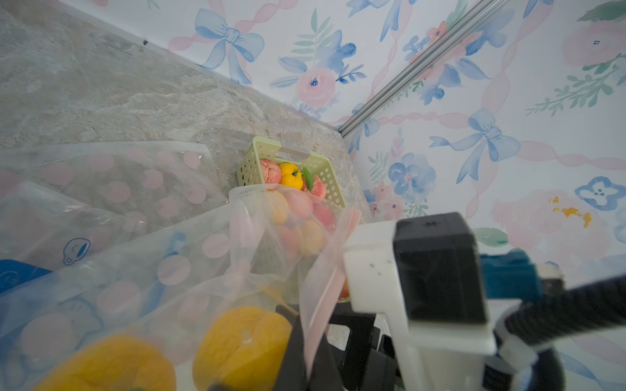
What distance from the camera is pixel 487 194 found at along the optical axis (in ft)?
1.876

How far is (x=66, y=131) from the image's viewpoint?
26.6 centimetres

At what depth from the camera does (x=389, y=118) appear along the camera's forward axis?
2.501 ft

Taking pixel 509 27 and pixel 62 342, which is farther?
pixel 509 27

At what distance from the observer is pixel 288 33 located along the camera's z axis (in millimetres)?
501

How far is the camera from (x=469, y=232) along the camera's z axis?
0.234 feet

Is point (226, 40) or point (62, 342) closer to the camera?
point (62, 342)

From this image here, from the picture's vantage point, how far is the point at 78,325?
210 millimetres

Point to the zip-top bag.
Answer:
(135, 270)

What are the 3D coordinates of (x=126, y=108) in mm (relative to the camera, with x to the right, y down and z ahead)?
(-272, -126, 327)

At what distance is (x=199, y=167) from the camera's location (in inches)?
14.31

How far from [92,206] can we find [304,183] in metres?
0.332

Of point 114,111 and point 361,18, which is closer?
point 114,111

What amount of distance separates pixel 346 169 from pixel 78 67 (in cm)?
63.2

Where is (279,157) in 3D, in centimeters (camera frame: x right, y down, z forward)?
(-5.9, -7.7, 44.4)

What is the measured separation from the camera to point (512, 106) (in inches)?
21.62

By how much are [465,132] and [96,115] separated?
792 millimetres

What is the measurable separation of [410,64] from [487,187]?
0.416 metres
